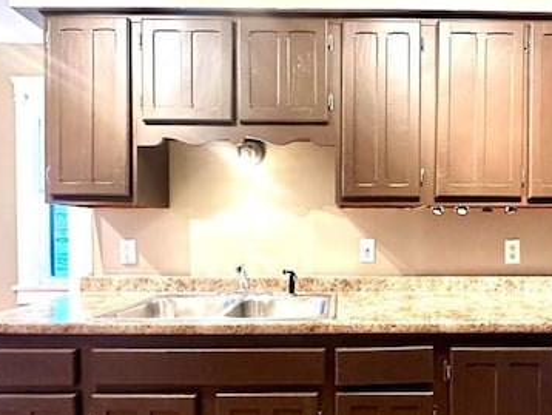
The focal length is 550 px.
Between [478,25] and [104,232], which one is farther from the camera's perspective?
[104,232]

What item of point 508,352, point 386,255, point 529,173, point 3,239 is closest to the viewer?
point 508,352

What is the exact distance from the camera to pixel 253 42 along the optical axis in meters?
2.35

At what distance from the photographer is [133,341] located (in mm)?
1943

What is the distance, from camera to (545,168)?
2219 millimetres

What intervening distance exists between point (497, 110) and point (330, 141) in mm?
718

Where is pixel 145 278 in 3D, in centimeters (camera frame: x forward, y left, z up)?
(273, 61, -35)

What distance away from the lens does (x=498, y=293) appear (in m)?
2.50

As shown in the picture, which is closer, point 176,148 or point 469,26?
point 469,26

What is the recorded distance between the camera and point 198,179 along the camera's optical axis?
276 centimetres

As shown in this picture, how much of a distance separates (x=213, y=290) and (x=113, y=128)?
33.5 inches

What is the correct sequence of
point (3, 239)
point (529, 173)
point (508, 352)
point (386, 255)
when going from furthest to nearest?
point (3, 239)
point (386, 255)
point (529, 173)
point (508, 352)

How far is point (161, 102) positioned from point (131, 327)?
961mm

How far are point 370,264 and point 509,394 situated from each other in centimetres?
99

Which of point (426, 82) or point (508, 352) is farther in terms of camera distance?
point (426, 82)

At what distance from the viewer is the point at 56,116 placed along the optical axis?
8.01 ft

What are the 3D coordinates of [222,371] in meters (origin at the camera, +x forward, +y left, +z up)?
(1.90, 0.18, -0.56)

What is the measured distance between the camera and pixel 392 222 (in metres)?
2.66

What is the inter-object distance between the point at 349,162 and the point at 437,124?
41 cm

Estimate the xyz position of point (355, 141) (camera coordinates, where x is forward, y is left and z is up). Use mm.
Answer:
(2304, -339, 277)

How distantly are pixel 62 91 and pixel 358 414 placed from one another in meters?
1.77

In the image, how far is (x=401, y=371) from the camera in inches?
72.8

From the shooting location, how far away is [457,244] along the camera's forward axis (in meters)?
2.61
